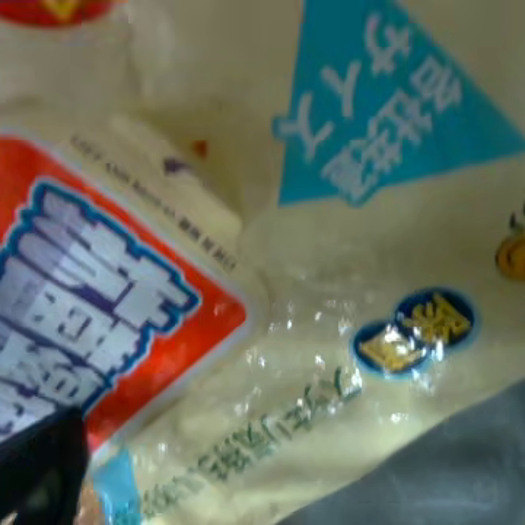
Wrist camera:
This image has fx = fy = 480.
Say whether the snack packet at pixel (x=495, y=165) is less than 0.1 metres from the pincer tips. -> Yes.
